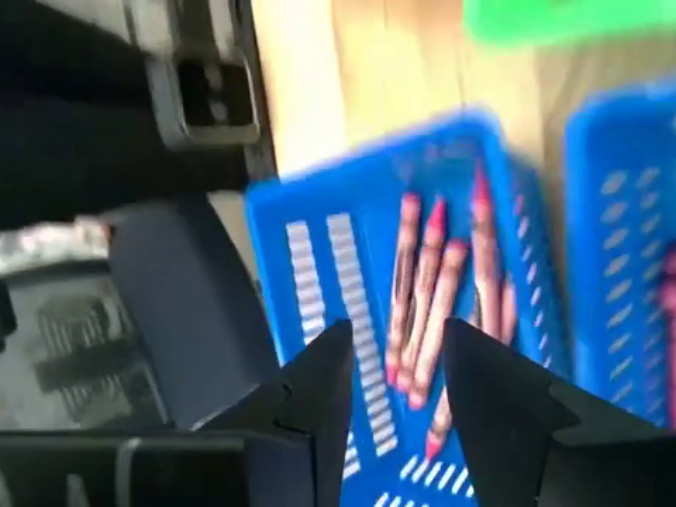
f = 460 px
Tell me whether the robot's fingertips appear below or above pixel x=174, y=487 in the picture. The robot's fingertips appear above pixel x=174, y=487 in the picture.
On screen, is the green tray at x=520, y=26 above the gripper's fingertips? Yes.
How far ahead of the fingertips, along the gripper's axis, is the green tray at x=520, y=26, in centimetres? Around 2.1 cm forward.
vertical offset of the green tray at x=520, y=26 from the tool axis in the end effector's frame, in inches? The gripper should go 2.7 in up.
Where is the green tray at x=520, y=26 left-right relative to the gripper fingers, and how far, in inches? 1.1 in right, more or less.
